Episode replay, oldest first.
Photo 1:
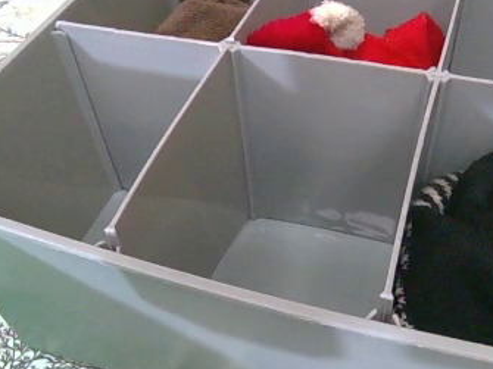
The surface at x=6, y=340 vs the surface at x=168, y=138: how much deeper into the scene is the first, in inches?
2.3 inches
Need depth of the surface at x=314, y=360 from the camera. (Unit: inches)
4.8 inches
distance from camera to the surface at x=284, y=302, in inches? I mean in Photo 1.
4.3 inches
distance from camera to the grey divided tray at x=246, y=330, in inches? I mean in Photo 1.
4.8 inches
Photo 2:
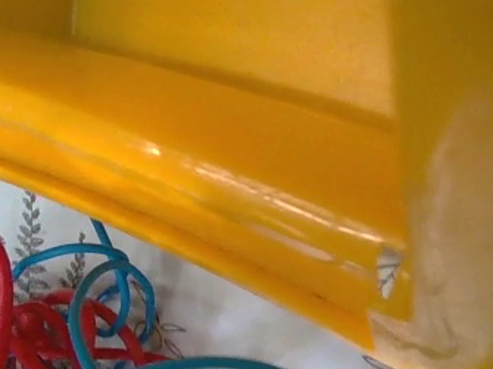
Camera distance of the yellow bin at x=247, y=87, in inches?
4.4 inches
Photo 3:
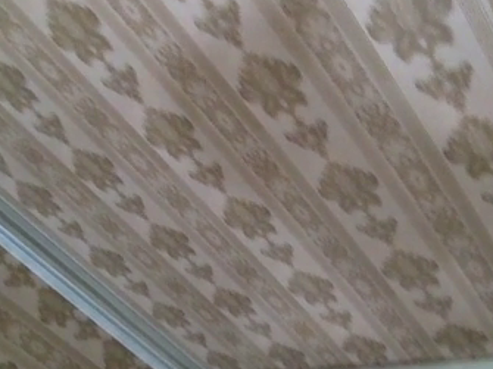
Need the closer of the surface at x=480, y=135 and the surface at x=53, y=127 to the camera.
the surface at x=480, y=135
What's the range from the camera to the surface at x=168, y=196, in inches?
27.4 inches
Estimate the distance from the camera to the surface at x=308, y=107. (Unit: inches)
20.8 inches
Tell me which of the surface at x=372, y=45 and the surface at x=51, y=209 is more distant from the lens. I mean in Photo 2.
the surface at x=51, y=209
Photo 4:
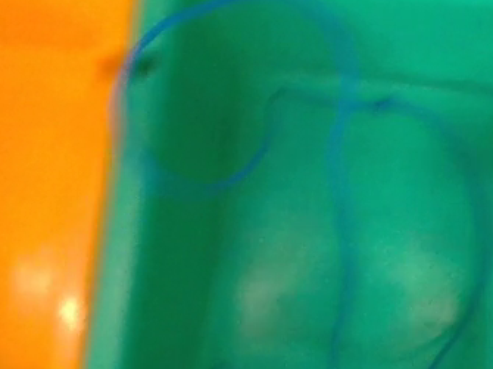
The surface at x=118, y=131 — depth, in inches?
5.8 inches
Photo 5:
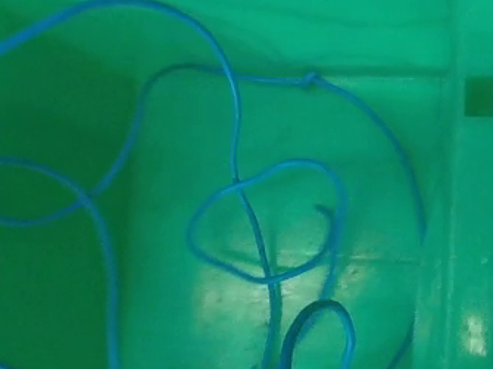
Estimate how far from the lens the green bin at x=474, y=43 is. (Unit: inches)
3.8 inches
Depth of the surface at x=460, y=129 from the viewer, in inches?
3.8 inches
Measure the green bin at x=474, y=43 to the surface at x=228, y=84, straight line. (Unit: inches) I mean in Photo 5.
4.0 inches
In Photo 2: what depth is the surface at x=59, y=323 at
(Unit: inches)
5.4 inches
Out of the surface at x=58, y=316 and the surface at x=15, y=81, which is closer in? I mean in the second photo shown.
the surface at x=15, y=81
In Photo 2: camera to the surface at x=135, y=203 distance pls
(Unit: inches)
3.2 inches
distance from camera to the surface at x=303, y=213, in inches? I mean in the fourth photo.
8.3 inches
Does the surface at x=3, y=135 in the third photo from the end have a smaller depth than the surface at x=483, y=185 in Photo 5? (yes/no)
no
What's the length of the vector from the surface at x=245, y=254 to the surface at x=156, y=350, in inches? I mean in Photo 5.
1.7 inches
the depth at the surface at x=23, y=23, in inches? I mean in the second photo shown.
5.0 inches
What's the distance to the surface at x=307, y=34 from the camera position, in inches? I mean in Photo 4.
6.8 inches
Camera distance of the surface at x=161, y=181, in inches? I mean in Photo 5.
7.6 inches
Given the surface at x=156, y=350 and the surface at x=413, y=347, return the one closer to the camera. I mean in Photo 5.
the surface at x=413, y=347
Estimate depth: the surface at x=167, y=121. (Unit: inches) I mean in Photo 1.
7.9 inches
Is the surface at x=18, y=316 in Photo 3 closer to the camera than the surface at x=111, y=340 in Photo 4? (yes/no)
no
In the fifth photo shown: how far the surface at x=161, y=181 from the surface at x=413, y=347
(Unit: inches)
3.8 inches
